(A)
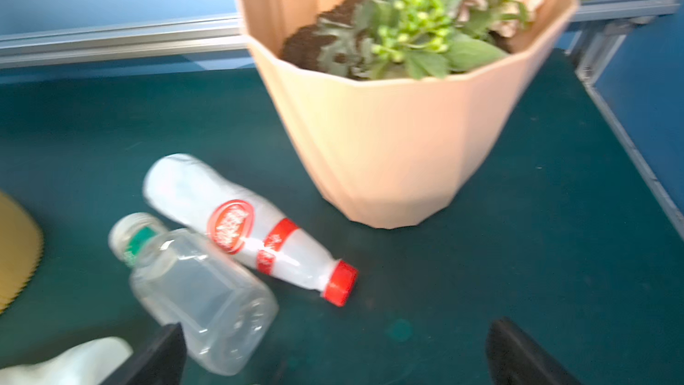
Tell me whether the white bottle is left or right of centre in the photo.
left
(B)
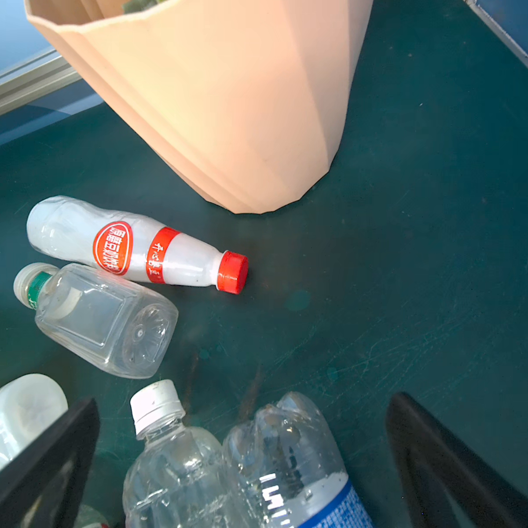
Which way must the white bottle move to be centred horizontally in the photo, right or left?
right
